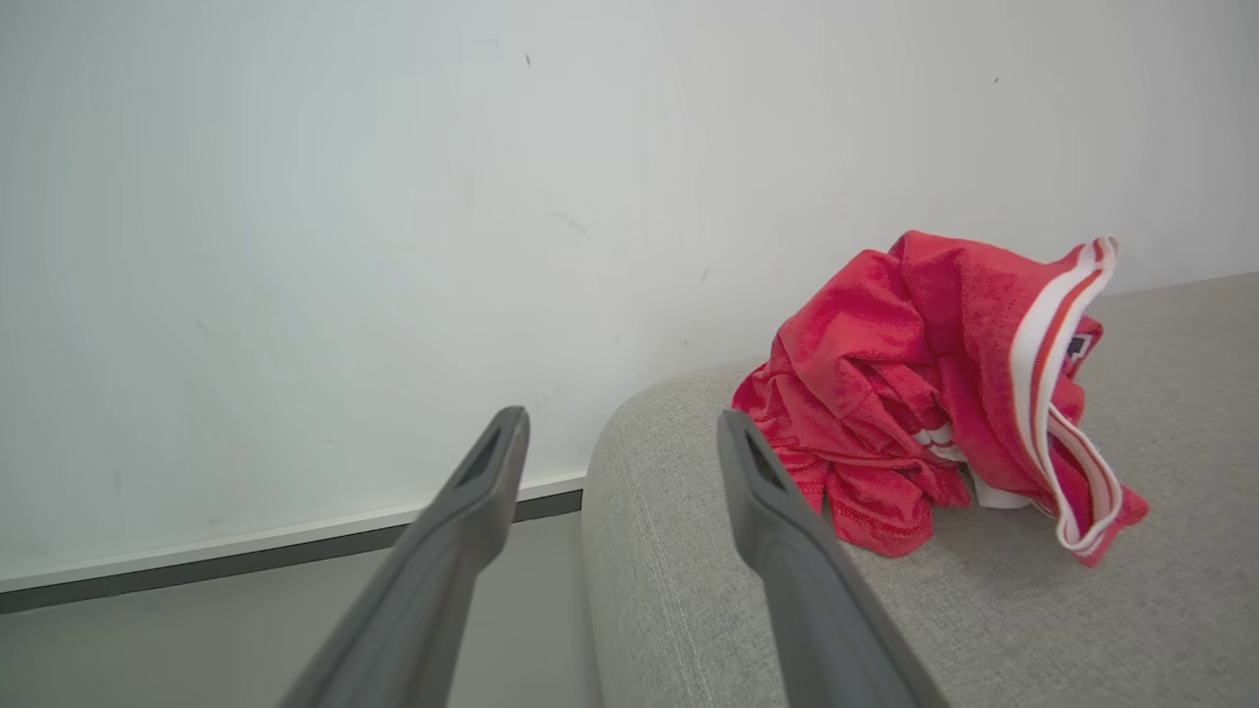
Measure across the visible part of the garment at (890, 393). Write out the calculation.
Physical span ≈ 17.3 cm
Endpoints: (739, 388), (1083, 401)
Span in pixels = √((1083 - 739)² + (401 - 388)²) = 344 px
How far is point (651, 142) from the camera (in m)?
0.515
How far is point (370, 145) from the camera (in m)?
0.469
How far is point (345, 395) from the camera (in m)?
0.588
